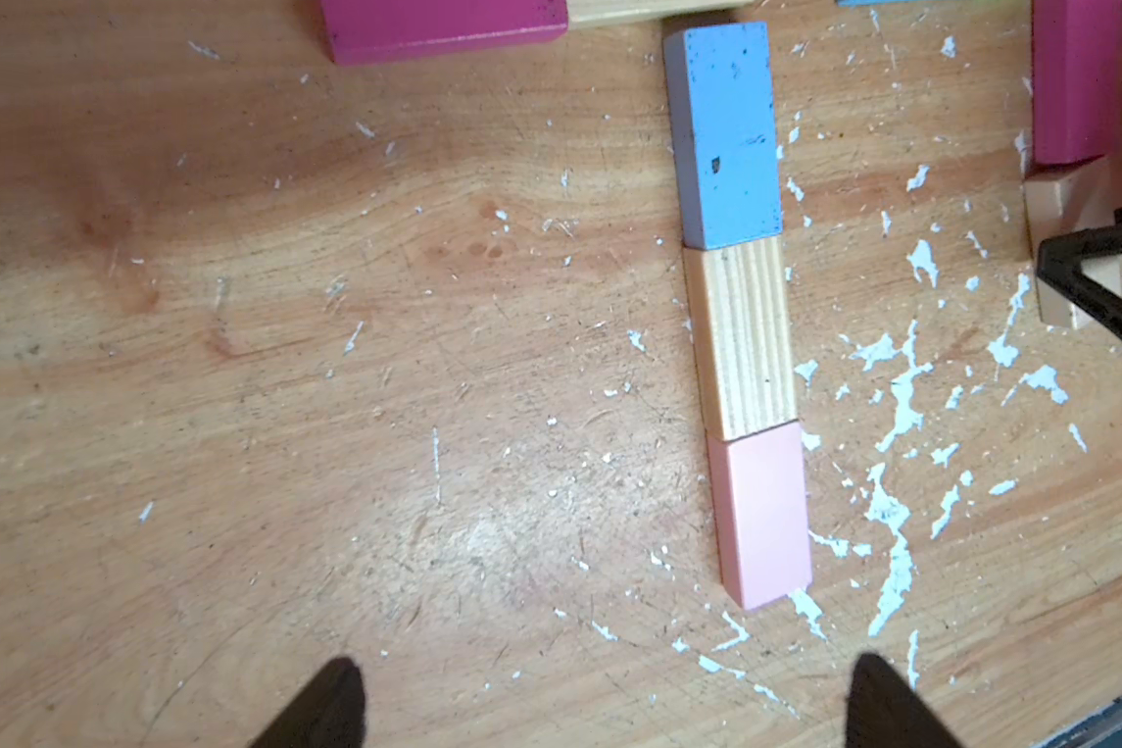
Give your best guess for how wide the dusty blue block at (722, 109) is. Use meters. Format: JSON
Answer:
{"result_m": 0.031}
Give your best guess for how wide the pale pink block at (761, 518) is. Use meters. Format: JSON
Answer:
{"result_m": 0.032}
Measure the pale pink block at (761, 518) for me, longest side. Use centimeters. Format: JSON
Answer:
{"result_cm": 5.9}
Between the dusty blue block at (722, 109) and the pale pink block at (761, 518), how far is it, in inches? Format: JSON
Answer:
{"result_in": 5.0}
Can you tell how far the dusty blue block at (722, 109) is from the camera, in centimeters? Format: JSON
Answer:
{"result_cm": 19.5}
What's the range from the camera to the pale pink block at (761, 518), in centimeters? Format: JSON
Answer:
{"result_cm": 22.6}
